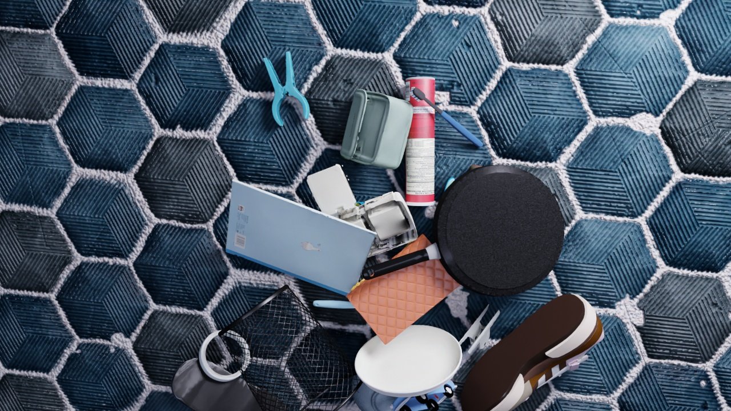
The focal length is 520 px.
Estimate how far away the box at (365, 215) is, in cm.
89.0
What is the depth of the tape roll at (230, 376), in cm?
96.4
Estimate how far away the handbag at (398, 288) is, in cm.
92.6
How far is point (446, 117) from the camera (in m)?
0.87
